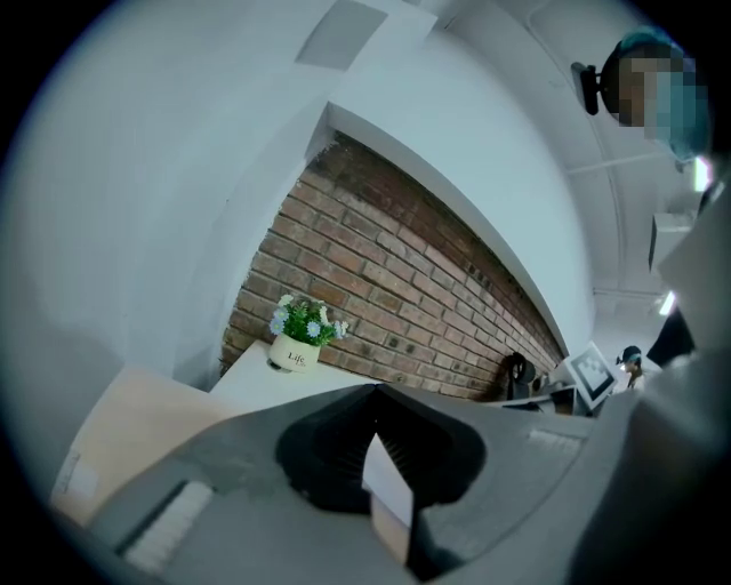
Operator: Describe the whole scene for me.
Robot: Tilted fisheye view of an indoor room with white walls and a recessed section of exposed brick. A pale pot of blue and white flowers with green leaves sits on a white surface in front of the brick, and a grey gripper with a dark center fills the bottom of the frame. On the right there's a person with a pixelated face at the top, plus bright lights and some items further back.
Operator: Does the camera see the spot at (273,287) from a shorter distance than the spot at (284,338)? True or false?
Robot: false
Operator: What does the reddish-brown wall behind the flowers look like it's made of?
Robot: It looks like brick with mortar joints.
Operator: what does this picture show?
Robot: A wide-angle gripper camera view of a room with a flower pot on a white surface by a brick wall.
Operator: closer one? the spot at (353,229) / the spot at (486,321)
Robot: spot at (353,229)
